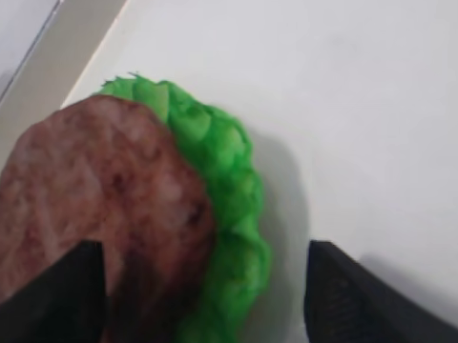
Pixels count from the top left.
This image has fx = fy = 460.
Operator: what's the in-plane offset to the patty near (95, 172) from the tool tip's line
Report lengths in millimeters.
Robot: left: 33 millimeters, up: 17 millimeters
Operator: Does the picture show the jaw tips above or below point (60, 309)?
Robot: above
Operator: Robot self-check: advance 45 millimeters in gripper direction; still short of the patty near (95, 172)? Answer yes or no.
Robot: no
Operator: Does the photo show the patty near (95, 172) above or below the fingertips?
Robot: above
